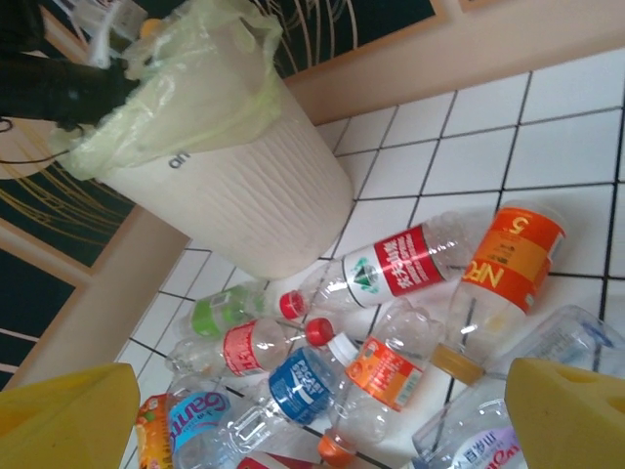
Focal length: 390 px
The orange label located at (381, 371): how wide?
The real-world width of the orange label located at (381, 371) is close to 0.054 meters.
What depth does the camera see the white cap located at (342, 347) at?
The z-distance from the camera to the white cap located at (342, 347) is 0.372 meters.
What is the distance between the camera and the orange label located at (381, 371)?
The picture puts the orange label located at (381, 371) at a depth of 0.324 meters.
